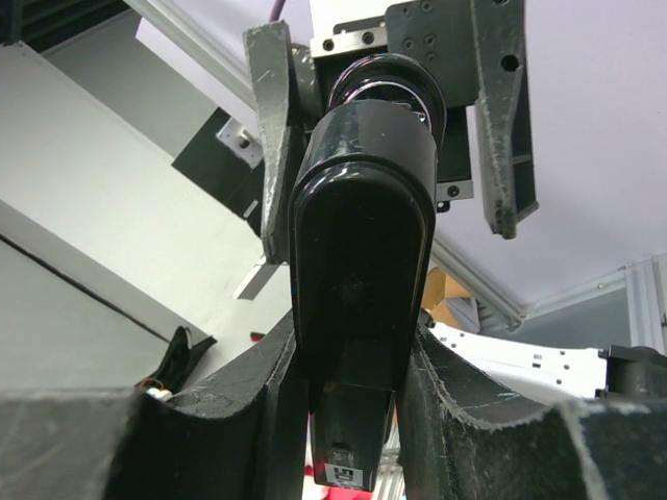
Of the surface at (x=78, y=309) and the surface at (x=515, y=80), the more distant from the viewpoint is the surface at (x=78, y=309).
Looking at the surface at (x=376, y=347) and the surface at (x=246, y=318), the one further back is the surface at (x=246, y=318).
The z-distance from the camera to the surface at (x=192, y=218) is 2.74 m.
